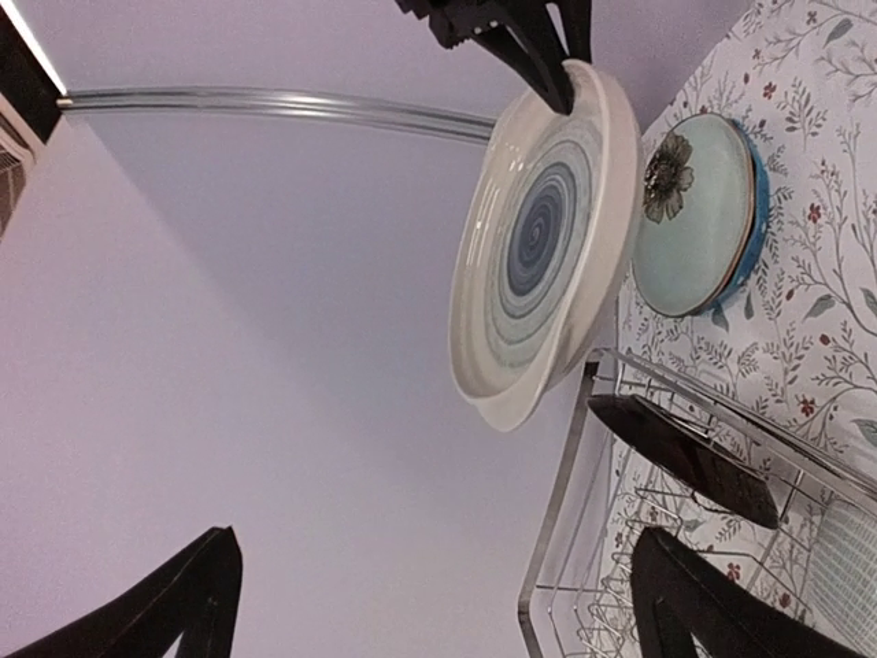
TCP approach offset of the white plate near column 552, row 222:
6.7 inches.
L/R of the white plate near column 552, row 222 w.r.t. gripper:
Right.
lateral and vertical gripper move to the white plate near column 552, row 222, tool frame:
Right: 2.4 inches, up: 1.3 inches.
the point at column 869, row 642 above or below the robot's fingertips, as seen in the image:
Below.
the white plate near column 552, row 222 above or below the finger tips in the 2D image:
Above.
